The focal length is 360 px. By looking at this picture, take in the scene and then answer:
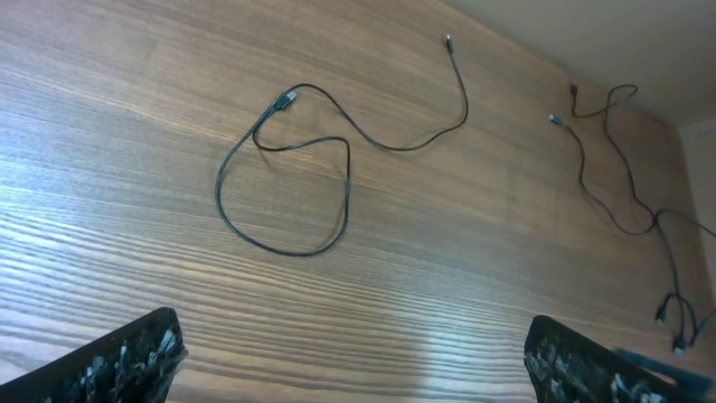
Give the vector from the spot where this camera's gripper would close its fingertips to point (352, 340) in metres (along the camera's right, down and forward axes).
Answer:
(-0.005, 0.125, 0.319)

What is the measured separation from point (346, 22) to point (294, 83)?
5.56 inches

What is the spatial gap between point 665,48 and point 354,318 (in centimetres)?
77.7

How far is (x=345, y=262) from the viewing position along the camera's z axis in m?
0.434

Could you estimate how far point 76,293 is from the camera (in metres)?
0.319

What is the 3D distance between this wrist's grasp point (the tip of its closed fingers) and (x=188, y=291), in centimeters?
31.5

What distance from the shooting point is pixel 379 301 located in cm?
44.0

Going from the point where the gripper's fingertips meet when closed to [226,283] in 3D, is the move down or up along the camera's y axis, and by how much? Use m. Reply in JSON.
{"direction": "down", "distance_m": 0.050}

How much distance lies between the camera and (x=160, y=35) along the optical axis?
1.341ft

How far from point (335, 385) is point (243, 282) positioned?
150mm

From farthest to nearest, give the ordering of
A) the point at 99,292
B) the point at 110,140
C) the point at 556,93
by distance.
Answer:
the point at 556,93 > the point at 110,140 > the point at 99,292

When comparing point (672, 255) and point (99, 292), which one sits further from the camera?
point (672, 255)

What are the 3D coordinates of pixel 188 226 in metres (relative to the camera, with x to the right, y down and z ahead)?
(-0.175, 0.025, 0.371)

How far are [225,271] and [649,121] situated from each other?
983 mm

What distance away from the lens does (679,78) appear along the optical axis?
0.750m

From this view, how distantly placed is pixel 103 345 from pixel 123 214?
333 millimetres

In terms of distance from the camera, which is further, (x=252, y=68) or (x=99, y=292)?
(x=252, y=68)

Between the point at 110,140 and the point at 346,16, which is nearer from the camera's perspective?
the point at 110,140

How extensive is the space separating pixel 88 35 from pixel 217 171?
19.3cm

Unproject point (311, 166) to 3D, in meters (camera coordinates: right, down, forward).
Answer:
(-0.058, -0.044, 0.447)

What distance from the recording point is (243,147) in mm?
416

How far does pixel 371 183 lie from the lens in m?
0.478

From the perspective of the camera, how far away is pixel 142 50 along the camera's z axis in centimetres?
39.6

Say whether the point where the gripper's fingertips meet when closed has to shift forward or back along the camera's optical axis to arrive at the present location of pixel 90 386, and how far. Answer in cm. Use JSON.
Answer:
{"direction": "back", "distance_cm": 3.1}

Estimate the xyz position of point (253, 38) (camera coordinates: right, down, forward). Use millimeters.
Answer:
(-133, -208, 458)

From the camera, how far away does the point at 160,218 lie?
14.26 inches

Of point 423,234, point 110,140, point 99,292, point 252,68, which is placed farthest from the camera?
point 423,234
